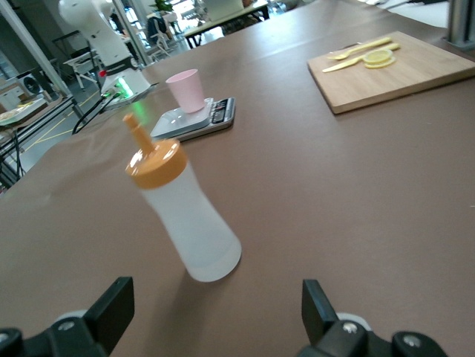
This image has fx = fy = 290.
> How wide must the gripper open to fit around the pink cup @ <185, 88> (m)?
Best guess: 0.067 metres.
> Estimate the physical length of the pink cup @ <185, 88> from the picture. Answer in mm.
Estimated 99 millimetres.
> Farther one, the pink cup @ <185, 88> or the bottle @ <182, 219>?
I think the pink cup.
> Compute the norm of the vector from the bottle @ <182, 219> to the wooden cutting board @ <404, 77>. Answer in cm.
Just about 49.3 centimetres.
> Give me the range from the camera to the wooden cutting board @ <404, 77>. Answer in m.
Around 0.526 metres.
